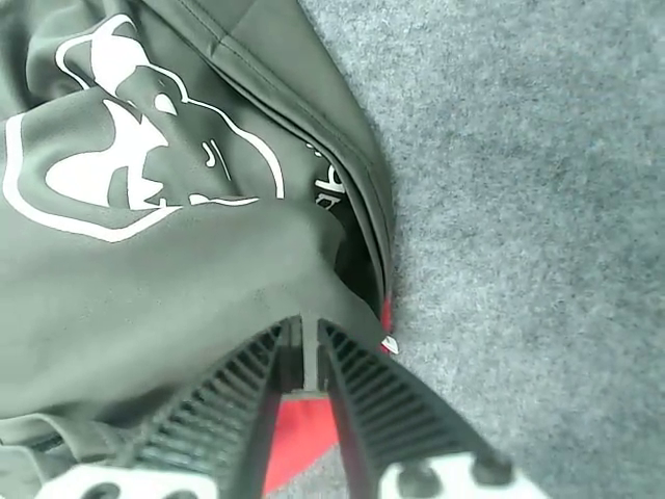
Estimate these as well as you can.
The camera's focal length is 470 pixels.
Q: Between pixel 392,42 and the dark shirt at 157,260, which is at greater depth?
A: pixel 392,42
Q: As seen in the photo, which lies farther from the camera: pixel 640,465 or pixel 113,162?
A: pixel 640,465
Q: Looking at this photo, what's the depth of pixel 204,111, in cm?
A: 21.4
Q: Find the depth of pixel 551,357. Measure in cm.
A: 24.9
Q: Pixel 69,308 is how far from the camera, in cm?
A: 17.4
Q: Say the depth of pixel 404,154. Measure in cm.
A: 24.5
